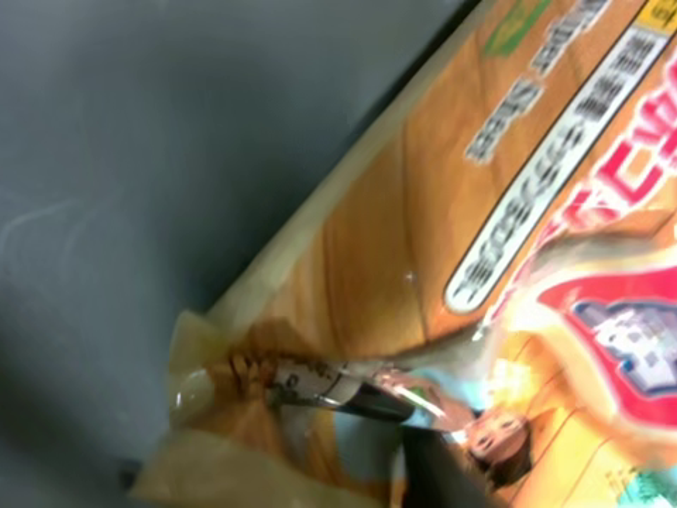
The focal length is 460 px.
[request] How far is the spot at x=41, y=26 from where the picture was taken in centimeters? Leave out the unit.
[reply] 7.0
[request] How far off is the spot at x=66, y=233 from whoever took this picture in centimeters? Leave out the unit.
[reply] 8.2
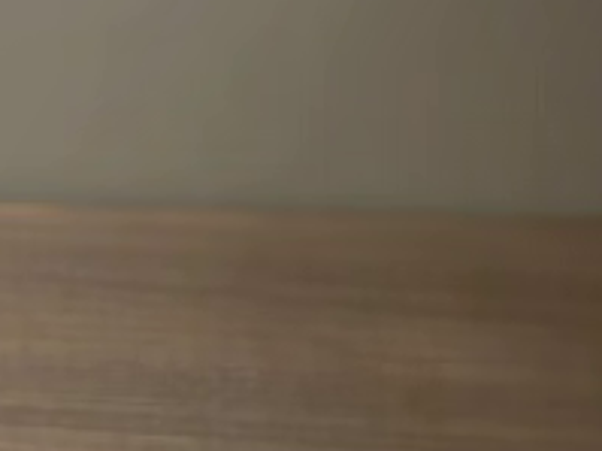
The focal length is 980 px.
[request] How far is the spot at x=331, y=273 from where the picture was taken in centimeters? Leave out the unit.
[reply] 58.2
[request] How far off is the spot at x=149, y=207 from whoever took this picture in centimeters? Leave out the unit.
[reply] 64.6
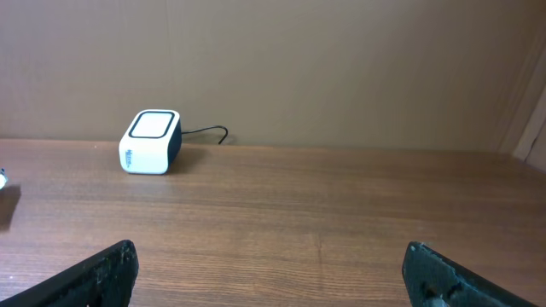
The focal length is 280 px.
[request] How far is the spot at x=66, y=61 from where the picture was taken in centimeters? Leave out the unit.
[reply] 58.2
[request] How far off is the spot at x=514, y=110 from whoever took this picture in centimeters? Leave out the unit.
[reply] 60.1
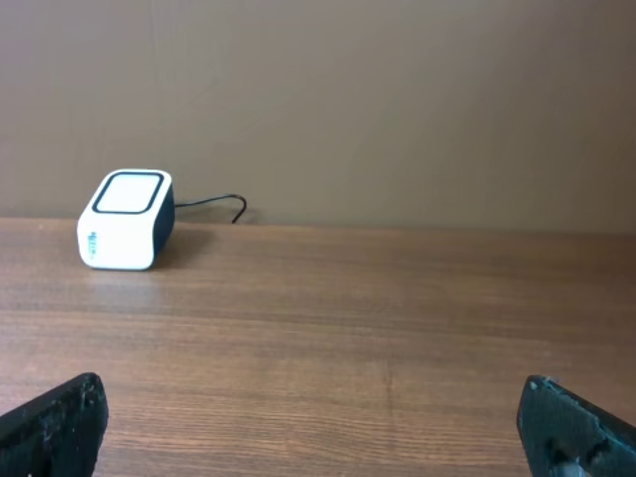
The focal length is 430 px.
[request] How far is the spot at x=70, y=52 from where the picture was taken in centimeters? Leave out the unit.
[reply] 55.1
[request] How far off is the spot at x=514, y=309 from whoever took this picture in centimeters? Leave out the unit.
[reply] 45.9
